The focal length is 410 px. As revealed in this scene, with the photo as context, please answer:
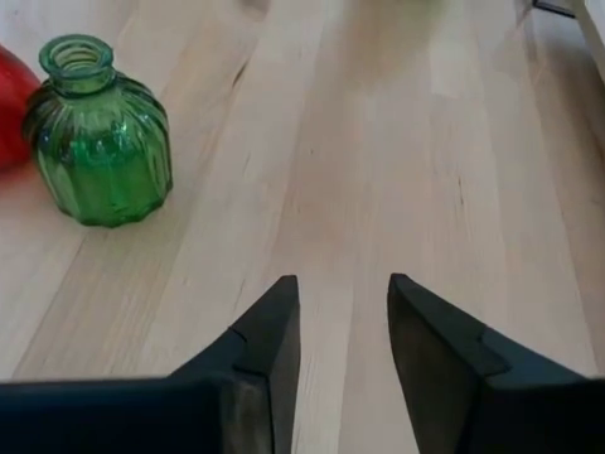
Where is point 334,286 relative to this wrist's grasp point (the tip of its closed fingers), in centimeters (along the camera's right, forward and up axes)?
(0.6, 10.9, -1.3)

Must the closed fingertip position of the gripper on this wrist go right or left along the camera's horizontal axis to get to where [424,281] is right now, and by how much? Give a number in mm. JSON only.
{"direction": "right", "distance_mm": 57}

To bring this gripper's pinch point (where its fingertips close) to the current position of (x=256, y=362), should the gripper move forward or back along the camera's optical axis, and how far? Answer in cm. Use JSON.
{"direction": "back", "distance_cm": 4.7}

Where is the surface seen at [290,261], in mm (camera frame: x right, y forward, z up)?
(-6, 221, -19)

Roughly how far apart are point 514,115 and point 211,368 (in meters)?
0.342

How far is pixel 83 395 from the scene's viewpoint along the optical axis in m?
0.036

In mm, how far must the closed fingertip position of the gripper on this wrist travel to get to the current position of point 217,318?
105

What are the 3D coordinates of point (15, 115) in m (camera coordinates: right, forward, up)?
(-0.143, 0.204, 0.056)

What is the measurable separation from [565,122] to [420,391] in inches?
13.31

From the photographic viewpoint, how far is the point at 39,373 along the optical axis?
17.1 centimetres

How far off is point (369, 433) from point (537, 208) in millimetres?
191

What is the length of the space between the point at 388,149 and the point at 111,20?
218mm

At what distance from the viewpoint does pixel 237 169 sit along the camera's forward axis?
24.7 centimetres

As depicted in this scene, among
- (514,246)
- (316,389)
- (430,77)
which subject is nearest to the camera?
(316,389)

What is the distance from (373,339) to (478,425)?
0.147 m

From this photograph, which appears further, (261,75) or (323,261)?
(261,75)

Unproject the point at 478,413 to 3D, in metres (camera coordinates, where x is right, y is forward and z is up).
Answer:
(0.027, 0.062, -0.028)

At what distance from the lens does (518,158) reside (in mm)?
302

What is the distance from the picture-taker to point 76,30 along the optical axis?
0.928 ft

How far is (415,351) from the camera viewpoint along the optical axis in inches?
3.32

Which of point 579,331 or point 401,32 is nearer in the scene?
point 579,331

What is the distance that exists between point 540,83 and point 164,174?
33.0cm

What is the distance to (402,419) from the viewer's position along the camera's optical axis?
189 millimetres

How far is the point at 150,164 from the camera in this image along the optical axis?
199 mm

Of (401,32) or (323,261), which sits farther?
(401,32)

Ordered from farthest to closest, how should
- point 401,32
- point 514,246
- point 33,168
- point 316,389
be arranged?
point 401,32 > point 514,246 > point 33,168 > point 316,389

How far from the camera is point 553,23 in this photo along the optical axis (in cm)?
42.4
